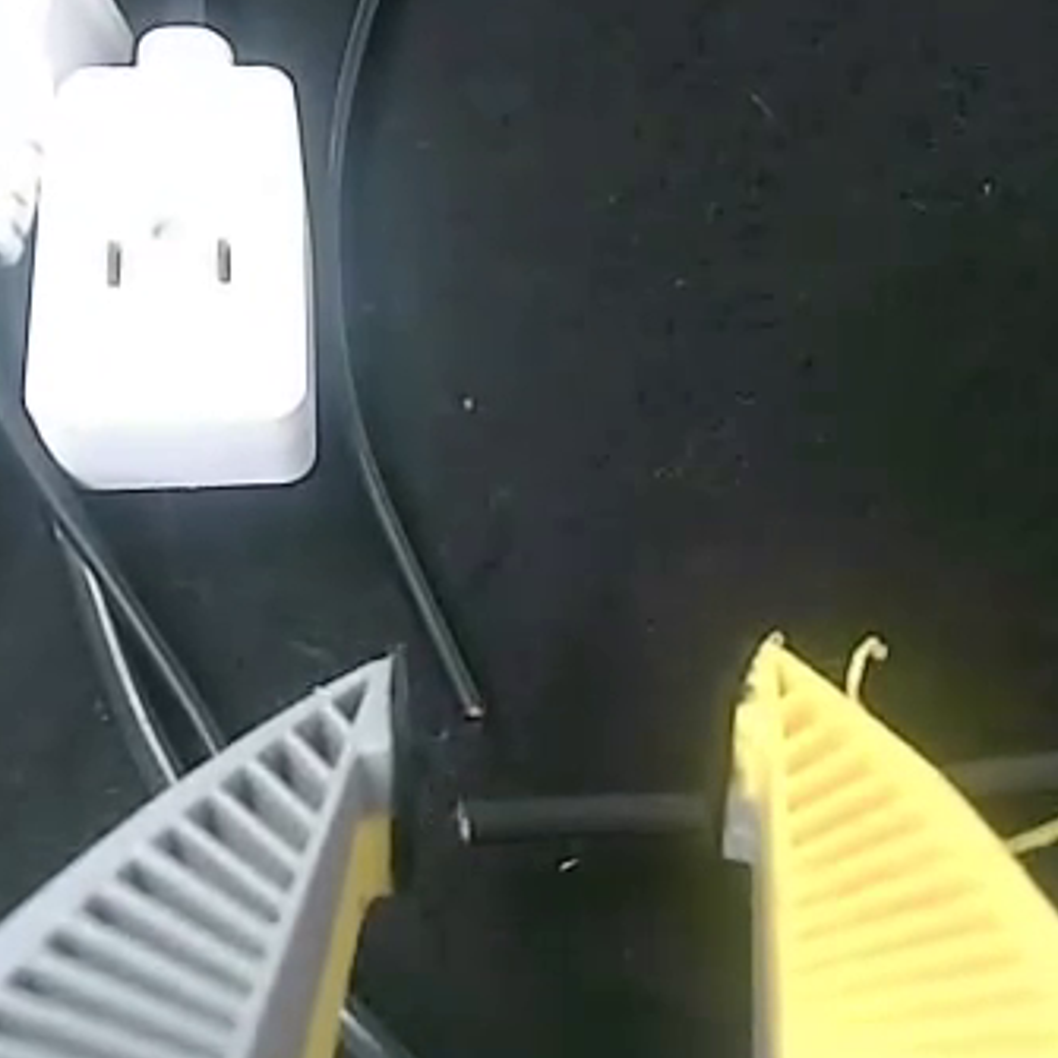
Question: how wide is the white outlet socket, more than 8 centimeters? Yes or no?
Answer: no

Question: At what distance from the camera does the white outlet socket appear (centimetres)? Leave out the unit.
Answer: 16.4

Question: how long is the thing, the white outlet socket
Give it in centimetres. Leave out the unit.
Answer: 5.8

